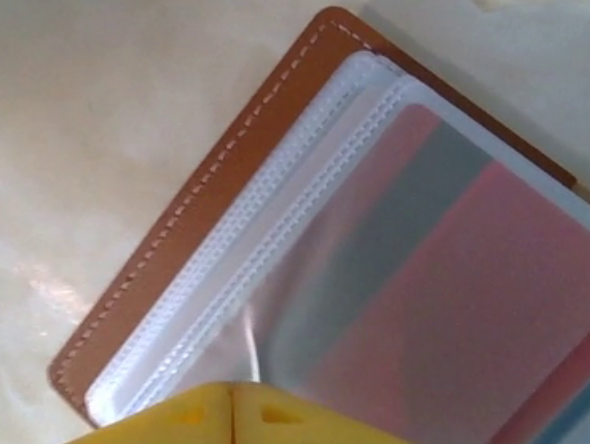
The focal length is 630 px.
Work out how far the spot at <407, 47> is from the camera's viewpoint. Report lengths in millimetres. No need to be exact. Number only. 128
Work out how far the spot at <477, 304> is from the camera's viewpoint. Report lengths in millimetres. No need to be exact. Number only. 115
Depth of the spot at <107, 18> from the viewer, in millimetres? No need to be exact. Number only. 139
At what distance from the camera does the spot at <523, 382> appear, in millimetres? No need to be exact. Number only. 115
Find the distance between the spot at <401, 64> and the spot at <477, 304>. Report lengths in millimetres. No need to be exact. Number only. 49
